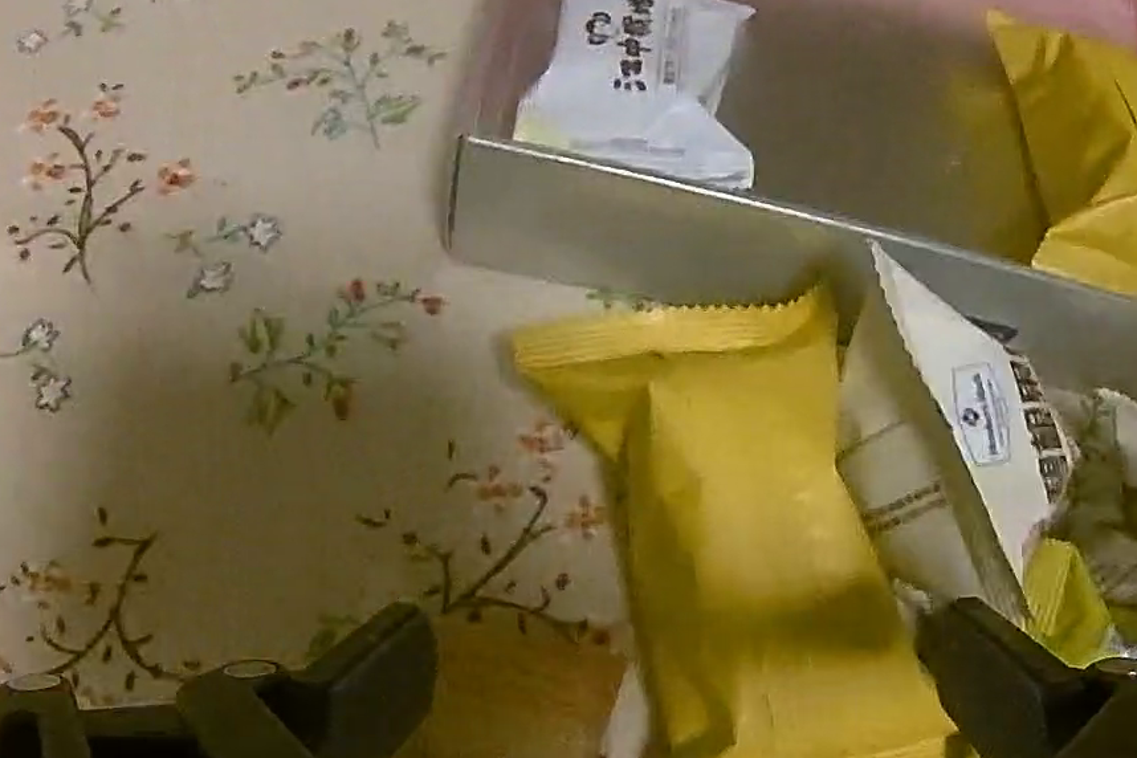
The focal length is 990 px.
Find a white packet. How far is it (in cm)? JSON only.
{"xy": [953, 448], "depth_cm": 18.3}
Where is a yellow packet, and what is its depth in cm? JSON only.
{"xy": [791, 700], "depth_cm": 17.0}
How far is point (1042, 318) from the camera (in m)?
0.23
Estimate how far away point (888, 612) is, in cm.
18.0
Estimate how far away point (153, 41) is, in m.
0.23
